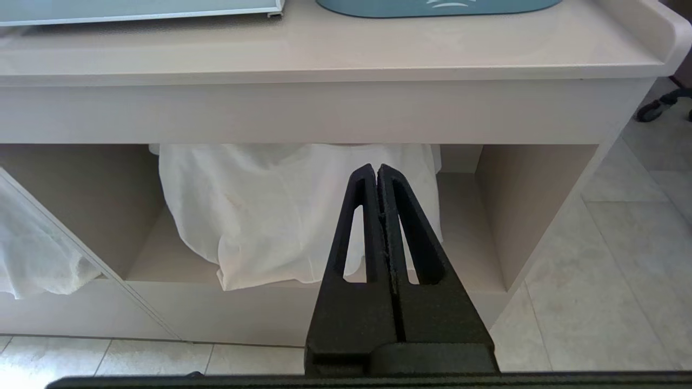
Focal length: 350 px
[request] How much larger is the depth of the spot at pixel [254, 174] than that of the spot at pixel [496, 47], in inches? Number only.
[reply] 10
